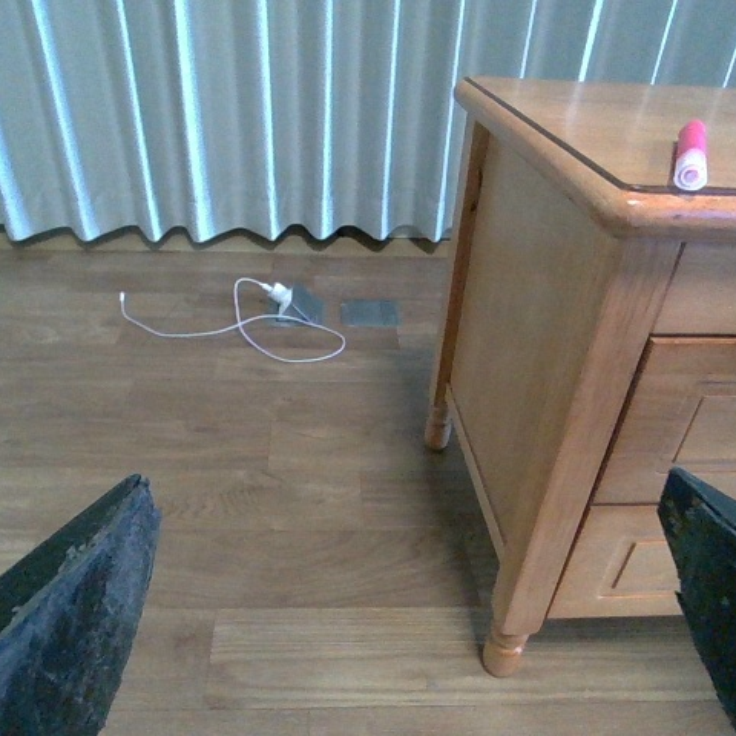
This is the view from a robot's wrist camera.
Question: What's the sideways correction so the jaws line up with the pink marker @ <690, 149>, in centimeters?
Answer: Right: 19 cm.

Question: Forward gap along the gripper's pointing direction between gripper tips and the pink marker @ <690, 149>, in centimeters?
Answer: 28 cm.

